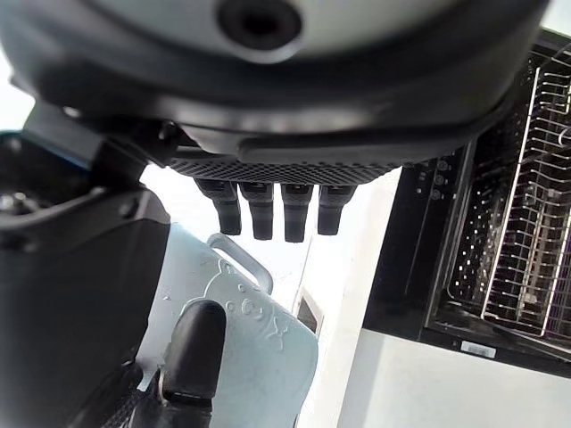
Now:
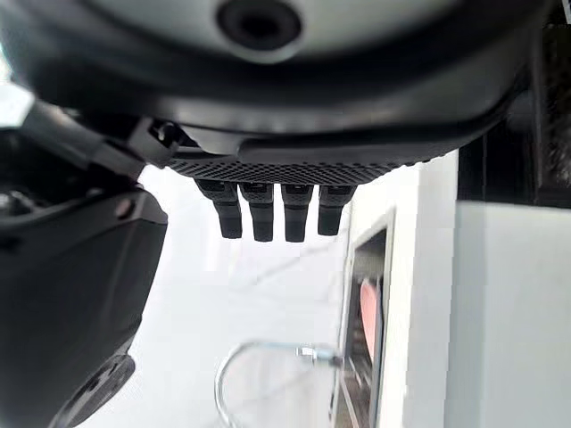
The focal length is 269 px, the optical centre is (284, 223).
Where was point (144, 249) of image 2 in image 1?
on the gripper
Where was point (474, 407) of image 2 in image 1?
out of view
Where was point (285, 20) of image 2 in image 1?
on the gripper
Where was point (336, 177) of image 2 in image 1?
on the gripper
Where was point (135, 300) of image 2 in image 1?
on the gripper
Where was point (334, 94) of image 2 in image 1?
on the gripper
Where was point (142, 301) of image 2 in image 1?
on the gripper
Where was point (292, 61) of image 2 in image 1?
on the gripper
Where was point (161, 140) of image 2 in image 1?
on the gripper
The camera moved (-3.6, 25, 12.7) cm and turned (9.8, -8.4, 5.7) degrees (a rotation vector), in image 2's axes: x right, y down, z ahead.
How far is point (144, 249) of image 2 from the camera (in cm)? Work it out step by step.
Same point in image 1: it moves with the camera, so can't triangulate
Depth ≈ 7.2 cm
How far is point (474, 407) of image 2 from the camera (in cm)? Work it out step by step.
Same point in image 1: out of view, so can't triangulate
Depth ≈ 26.1 cm
